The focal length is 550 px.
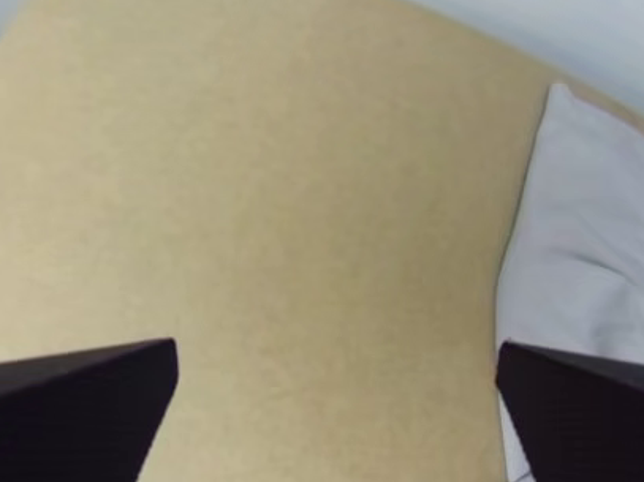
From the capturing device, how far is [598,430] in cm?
6.9

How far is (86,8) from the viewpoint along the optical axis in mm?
373

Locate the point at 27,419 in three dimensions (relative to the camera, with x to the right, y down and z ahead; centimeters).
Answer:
(-3.6, 2.2, 5.8)

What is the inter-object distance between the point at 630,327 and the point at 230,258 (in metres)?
0.331

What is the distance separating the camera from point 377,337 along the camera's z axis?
1.122 feet

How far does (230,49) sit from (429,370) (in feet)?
0.906

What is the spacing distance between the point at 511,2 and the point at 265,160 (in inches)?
12.69

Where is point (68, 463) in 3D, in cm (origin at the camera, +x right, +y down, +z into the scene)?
(-3.5, 3.2, 6.6)

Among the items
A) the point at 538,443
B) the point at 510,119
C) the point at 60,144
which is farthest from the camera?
the point at 510,119

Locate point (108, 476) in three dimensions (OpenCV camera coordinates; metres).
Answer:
(-0.034, 0.038, 0.078)

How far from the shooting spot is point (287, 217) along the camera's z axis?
0.357 metres

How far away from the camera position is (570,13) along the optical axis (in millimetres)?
490

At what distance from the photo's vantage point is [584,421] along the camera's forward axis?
74mm

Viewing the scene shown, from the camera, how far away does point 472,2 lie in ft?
1.653

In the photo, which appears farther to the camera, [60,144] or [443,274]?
[443,274]

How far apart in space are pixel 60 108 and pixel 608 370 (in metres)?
0.359

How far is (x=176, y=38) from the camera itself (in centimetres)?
38.8

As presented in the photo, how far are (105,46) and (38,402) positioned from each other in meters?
0.368

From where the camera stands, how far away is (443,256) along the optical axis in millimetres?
383

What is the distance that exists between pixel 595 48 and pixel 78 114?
519mm

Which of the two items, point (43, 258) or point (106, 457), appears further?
point (43, 258)

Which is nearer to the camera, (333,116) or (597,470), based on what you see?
(597,470)

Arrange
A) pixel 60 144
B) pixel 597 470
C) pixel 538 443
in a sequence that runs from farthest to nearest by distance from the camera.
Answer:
1. pixel 60 144
2. pixel 538 443
3. pixel 597 470
